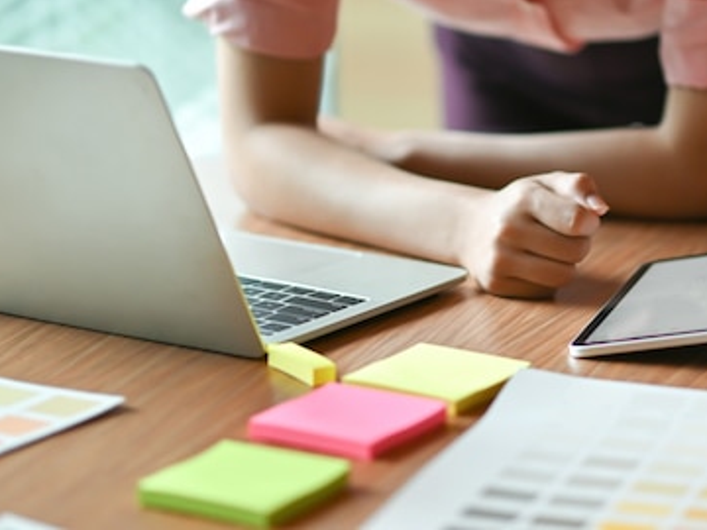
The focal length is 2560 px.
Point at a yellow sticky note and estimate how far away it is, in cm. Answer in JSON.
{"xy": [440, 373], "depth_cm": 126.5}
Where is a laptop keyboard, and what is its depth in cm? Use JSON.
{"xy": [289, 303], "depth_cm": 139.4}
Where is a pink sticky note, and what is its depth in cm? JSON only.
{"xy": [348, 421], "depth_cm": 120.1}
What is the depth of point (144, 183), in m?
1.258
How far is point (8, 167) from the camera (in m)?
1.307
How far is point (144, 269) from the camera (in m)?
1.298
